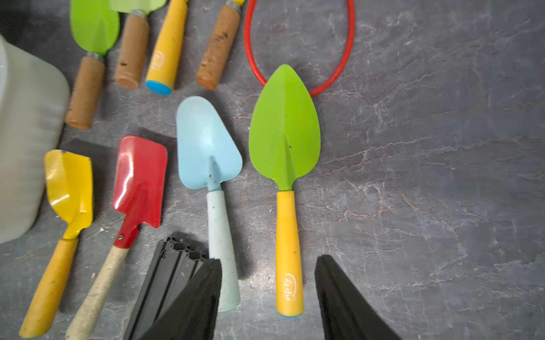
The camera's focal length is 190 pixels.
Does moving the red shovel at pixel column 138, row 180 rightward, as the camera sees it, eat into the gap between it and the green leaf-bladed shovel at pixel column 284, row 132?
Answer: Yes.
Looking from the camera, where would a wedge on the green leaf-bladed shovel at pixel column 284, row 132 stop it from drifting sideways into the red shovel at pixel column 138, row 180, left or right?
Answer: Left.
